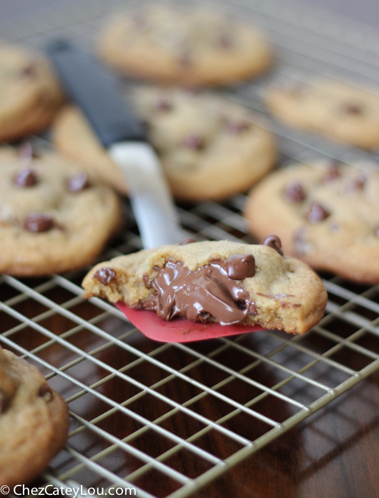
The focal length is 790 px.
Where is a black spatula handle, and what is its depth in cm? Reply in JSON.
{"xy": [95, 94], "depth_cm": 35.7}
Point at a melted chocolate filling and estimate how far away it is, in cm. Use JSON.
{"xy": [204, 291], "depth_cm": 26.4}
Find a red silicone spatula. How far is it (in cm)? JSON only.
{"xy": [137, 180], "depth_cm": 32.5}
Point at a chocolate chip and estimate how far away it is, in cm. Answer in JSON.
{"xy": [38, 222], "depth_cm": 30.5}
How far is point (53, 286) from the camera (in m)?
0.309
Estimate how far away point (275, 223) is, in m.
0.323
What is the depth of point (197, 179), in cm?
35.1
